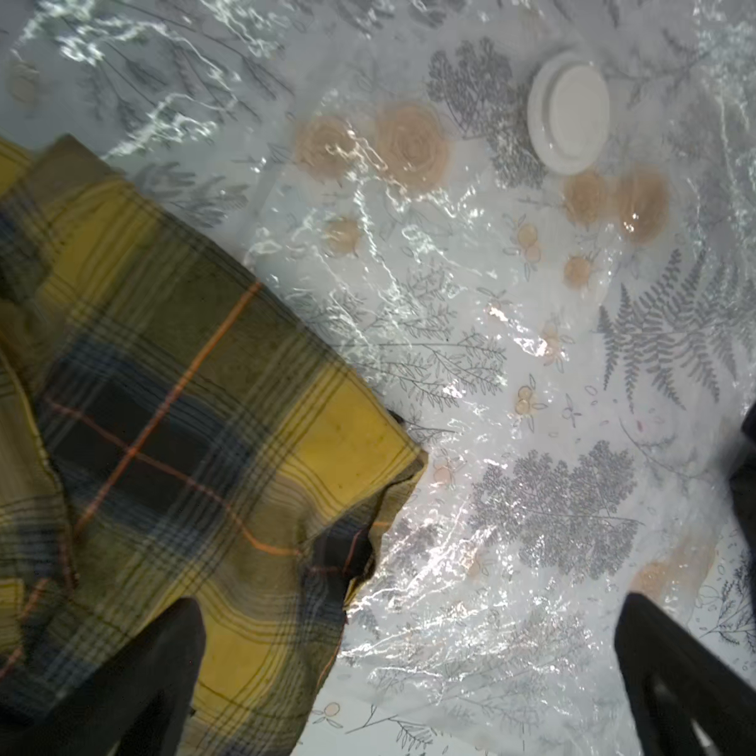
How would the gripper need to translate, in its own coordinates, for its tips to touch the shirt at (67, 400)? (Unit: mm) A rough figure will do.
120 mm to the left, 12 mm up and 70 mm forward.
